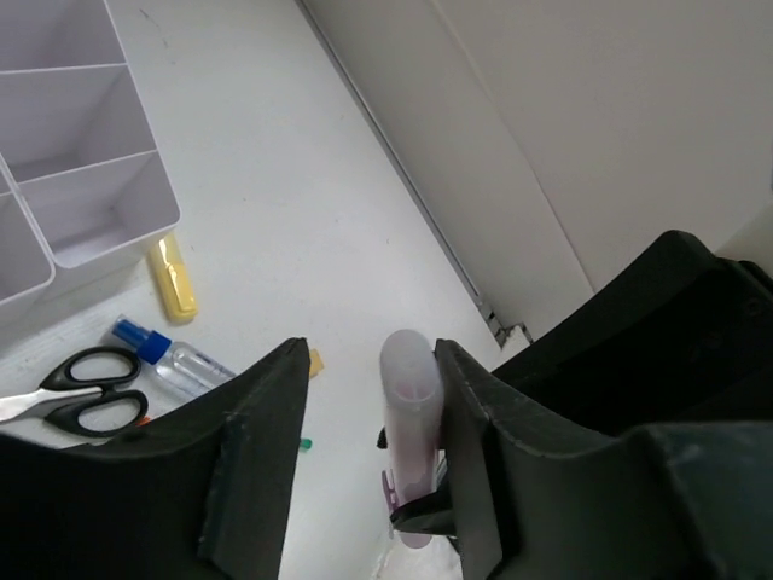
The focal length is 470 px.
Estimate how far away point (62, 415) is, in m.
0.31
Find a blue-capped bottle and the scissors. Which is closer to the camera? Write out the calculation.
Blue-capped bottle: at (184, 367), depth ≈ 36.1 cm
Scissors: at (60, 386), depth ≈ 31.1 cm
Depths: 31.1 < 36.1
Closer: scissors
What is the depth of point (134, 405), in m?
0.34
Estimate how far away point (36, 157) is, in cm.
33.5
